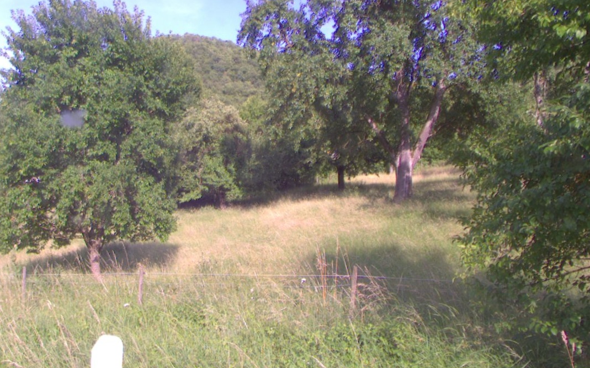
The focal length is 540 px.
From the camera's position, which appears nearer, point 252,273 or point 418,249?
point 252,273

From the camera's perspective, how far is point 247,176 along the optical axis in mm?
35307

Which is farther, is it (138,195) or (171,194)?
(171,194)

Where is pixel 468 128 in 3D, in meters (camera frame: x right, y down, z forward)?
(9.91, -3.03, 34.08)

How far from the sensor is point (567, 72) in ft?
19.6

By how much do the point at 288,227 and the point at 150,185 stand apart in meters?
9.97

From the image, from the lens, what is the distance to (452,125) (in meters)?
31.8

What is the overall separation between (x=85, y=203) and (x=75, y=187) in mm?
1205

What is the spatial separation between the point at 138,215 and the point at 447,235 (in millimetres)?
9300

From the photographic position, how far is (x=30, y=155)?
38.3 ft

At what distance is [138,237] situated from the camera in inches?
653

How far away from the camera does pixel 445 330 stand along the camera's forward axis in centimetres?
655

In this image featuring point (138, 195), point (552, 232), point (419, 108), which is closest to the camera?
point (552, 232)

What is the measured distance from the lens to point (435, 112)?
28.4 m

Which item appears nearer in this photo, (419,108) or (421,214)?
(421,214)

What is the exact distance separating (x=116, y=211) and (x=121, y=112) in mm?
3256

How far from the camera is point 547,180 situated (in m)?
5.17

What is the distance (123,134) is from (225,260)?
16.4ft

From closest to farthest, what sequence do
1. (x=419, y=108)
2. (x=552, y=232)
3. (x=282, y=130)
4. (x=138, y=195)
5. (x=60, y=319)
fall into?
(x=552, y=232) → (x=60, y=319) → (x=138, y=195) → (x=282, y=130) → (x=419, y=108)

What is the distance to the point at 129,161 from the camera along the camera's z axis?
14172mm

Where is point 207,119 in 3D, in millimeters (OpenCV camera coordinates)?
(-5785, -4064, 35562)

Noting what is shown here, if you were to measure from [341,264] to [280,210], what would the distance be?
16.8 m

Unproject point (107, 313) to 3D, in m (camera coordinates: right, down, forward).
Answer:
(-2.56, 1.70, 7.02)
